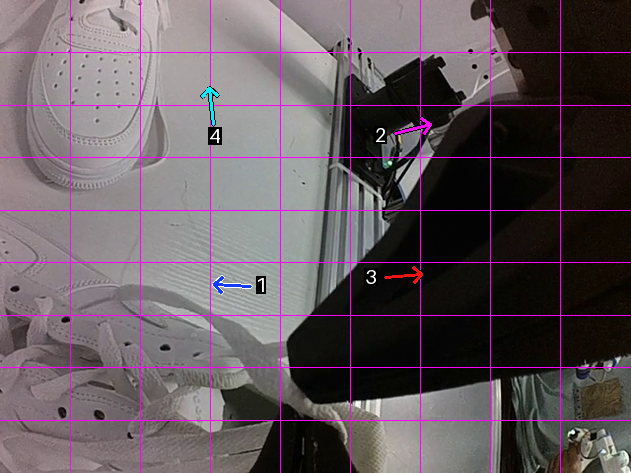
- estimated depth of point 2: 39 cm
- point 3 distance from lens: 7 cm
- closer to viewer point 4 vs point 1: Point 1
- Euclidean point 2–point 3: 37 cm
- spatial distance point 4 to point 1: 19 cm
